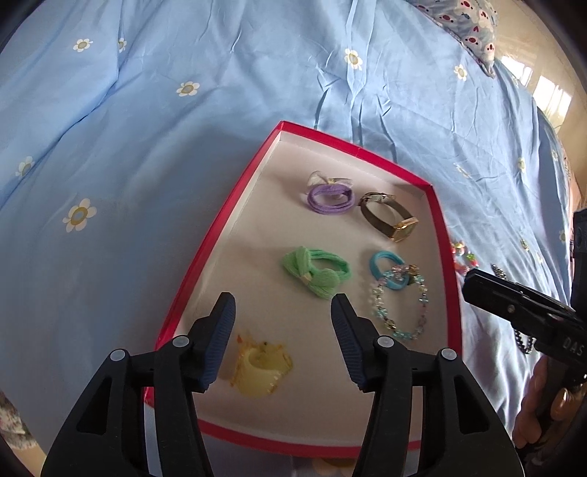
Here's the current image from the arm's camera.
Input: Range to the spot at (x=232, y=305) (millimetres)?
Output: ~109 millimetres
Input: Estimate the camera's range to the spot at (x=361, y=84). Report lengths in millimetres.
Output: ~346 millimetres
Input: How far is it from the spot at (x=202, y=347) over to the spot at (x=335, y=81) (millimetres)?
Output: ~459 millimetres
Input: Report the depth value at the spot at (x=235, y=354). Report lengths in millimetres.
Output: ~124 millimetres
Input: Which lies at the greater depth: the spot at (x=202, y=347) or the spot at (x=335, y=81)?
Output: the spot at (x=335, y=81)
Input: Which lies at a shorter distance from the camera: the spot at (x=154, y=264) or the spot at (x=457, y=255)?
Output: the spot at (x=154, y=264)
